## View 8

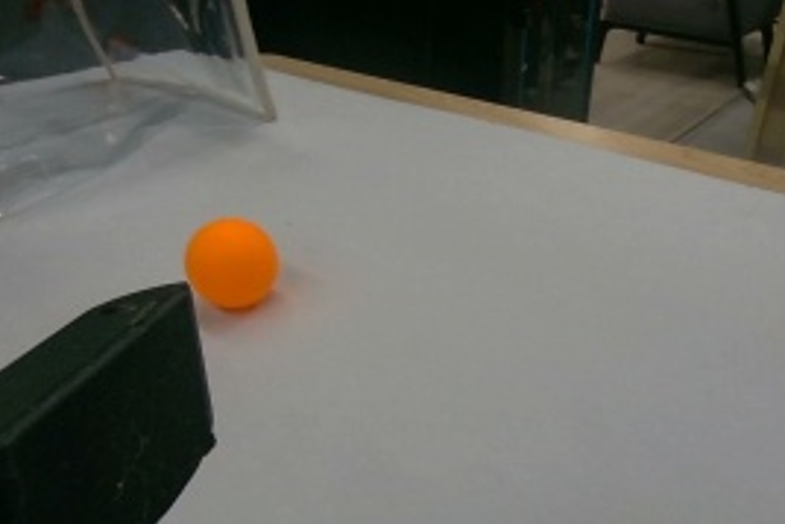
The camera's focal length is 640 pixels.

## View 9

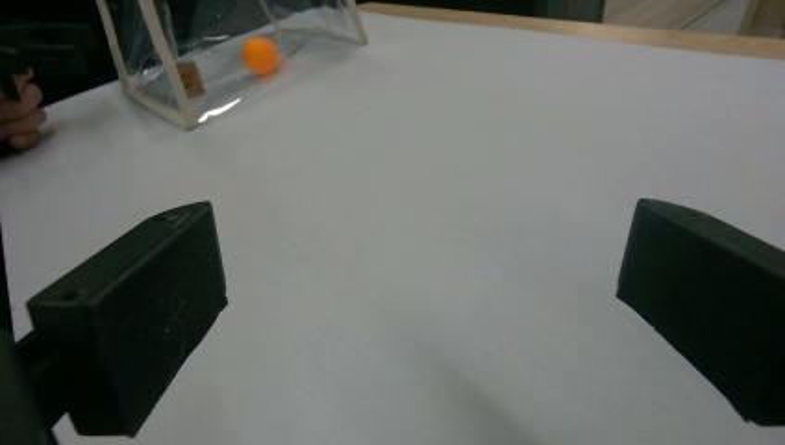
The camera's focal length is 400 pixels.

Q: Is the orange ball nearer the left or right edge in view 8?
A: Left.
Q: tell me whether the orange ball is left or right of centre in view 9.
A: Left.
